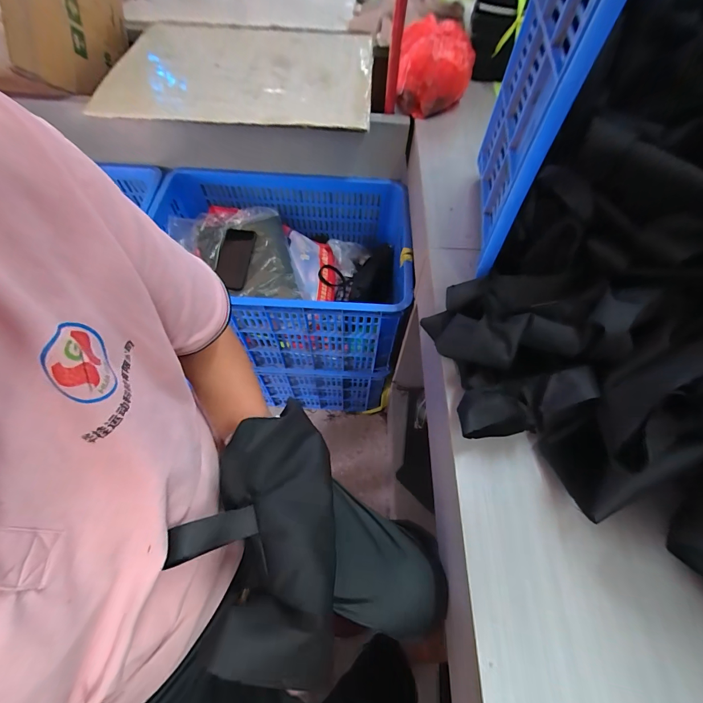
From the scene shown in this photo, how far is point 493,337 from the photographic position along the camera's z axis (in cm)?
38.7

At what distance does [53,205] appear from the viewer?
181 millimetres

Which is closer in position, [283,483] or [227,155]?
[283,483]

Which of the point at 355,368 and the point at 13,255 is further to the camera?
the point at 355,368

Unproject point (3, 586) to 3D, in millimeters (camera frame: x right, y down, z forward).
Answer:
(-173, 117, 175)

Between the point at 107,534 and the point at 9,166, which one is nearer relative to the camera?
the point at 9,166

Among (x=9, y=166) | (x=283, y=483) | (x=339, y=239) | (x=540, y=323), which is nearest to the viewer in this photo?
(x=9, y=166)

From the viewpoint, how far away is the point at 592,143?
31.5cm

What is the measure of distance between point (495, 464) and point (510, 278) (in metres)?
0.233

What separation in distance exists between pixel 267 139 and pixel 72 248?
71.6 centimetres

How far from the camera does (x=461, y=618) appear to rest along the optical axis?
0.395 metres

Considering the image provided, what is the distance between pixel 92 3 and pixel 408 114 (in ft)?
2.520

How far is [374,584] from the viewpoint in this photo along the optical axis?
1.312ft

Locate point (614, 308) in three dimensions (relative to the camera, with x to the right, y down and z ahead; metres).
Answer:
(0.261, -0.042, 0.335)

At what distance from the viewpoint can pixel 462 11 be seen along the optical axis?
2.848 ft

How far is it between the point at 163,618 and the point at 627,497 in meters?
0.441

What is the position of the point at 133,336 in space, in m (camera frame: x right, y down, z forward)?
(-0.151, -0.010, 0.244)

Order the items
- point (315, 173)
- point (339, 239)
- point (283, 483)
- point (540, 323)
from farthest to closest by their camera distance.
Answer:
point (339, 239) → point (315, 173) → point (540, 323) → point (283, 483)

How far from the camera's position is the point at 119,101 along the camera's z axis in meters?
0.723

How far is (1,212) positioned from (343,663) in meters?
0.707

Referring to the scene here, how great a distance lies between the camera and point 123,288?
0.224 meters

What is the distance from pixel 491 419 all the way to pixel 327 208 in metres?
0.759

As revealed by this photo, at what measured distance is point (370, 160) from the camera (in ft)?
2.619
